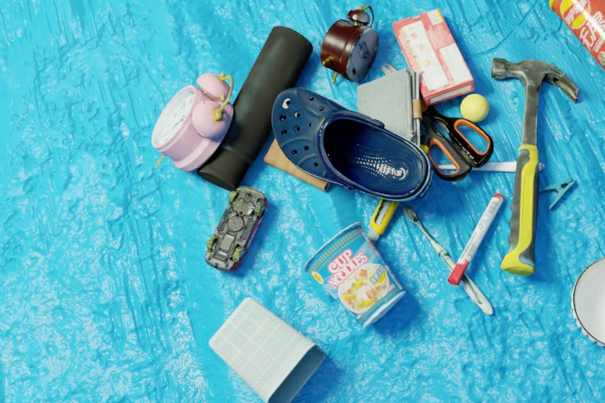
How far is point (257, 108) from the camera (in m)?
1.034
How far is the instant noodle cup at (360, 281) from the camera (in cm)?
95.8
